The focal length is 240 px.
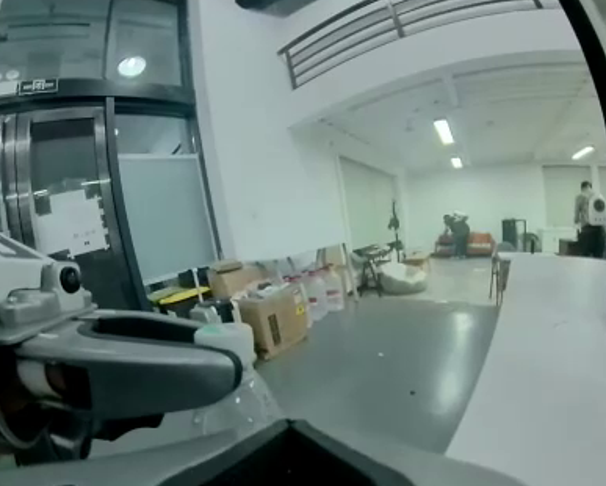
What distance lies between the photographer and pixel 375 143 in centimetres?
488.5

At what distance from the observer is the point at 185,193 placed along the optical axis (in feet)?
7.812

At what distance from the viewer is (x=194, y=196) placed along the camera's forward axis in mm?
2459

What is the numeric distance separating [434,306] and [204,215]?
2.696 meters

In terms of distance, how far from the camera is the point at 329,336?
6.438 feet

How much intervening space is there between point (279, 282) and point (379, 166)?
4.692 meters

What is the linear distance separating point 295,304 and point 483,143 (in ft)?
17.549

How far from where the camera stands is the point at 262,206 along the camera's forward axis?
2769mm

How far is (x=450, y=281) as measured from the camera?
4020 mm

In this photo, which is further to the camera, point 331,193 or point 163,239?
point 331,193

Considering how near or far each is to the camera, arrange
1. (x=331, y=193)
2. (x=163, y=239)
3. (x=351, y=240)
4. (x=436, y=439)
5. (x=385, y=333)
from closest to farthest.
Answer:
1. (x=436, y=439)
2. (x=385, y=333)
3. (x=163, y=239)
4. (x=331, y=193)
5. (x=351, y=240)

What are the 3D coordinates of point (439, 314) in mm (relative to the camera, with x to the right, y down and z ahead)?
(1355, 643, 2068)

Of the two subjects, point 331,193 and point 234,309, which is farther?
point 331,193

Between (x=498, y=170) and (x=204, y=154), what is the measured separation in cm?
686.7

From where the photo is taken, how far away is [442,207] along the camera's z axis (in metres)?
6.395

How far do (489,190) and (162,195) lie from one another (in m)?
7.223

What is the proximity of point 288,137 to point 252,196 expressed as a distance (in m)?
1.156

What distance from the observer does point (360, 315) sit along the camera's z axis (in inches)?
93.35

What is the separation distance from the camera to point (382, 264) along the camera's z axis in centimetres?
441.1

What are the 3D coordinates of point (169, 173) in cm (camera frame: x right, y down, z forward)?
(-133.7, -76.6, 226.9)

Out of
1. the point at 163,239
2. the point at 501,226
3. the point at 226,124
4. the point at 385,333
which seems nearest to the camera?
the point at 385,333

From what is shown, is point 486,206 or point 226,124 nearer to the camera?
point 226,124

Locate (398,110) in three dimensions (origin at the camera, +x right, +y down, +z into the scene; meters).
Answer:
(1.438, -2.087, 3.464)
